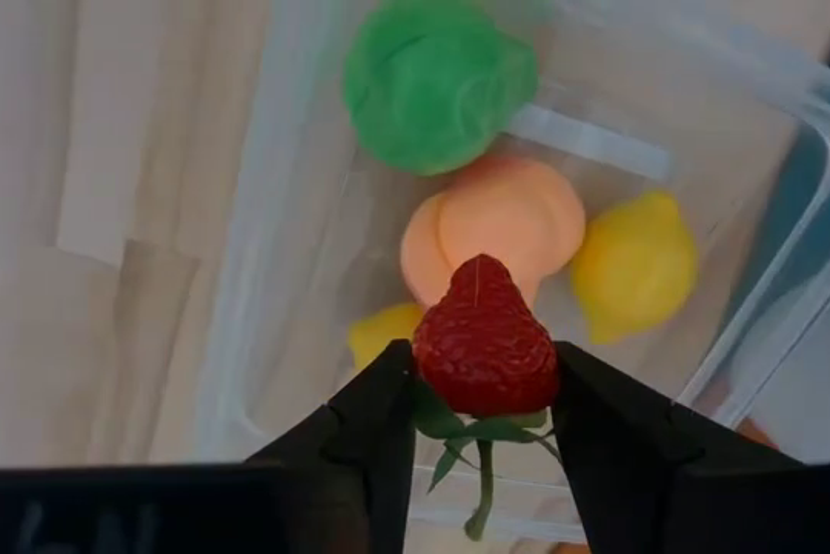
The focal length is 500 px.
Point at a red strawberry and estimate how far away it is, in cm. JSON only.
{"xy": [484, 348], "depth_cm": 8.9}
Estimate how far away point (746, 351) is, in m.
0.239
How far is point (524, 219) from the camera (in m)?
0.157
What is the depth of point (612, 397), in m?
0.077
